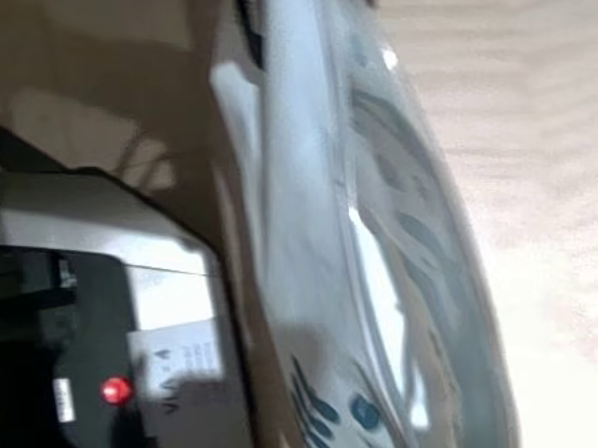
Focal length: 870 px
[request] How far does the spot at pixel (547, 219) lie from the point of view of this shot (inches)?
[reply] 13.8 in
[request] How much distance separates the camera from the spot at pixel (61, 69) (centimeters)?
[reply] 111.9 cm
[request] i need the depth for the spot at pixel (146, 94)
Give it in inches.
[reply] 44.1 in
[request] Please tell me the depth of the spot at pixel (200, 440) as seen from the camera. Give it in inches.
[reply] 32.2 in
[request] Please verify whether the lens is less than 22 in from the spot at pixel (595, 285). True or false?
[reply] true
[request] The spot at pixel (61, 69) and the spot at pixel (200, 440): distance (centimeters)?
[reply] 55.1 cm
